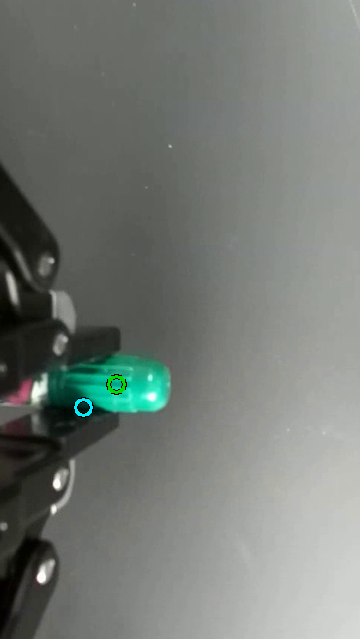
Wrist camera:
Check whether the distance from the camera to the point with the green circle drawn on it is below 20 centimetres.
Yes
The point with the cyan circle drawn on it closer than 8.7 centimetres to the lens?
No
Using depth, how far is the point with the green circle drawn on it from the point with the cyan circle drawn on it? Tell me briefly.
Straight line: 1.3 centimetres.
